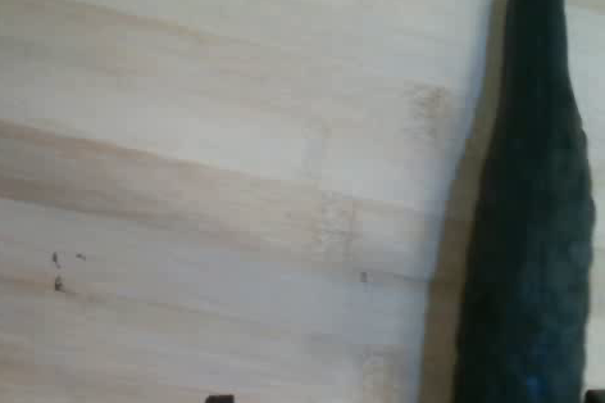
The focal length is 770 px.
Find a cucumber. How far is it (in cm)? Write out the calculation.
Position in the image: (527, 308)
Edges: (466, 252), (592, 263)
Apparent span = √((592 − 466)² + (263 − 252)²) = 126 px
Physical span ≈ 4.0 cm
Distance = focal length × physical span / apparent span = 770 × 4.0 / 126 = 24.4 cm
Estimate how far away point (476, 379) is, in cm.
23.6
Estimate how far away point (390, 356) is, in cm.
24.0
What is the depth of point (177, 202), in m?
0.242
